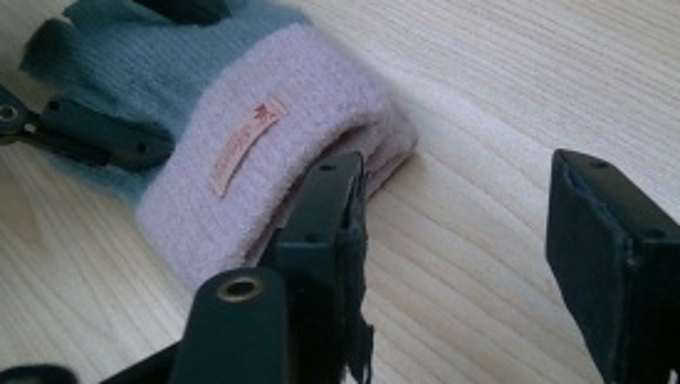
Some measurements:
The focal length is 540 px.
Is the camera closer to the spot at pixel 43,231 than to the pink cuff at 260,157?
no
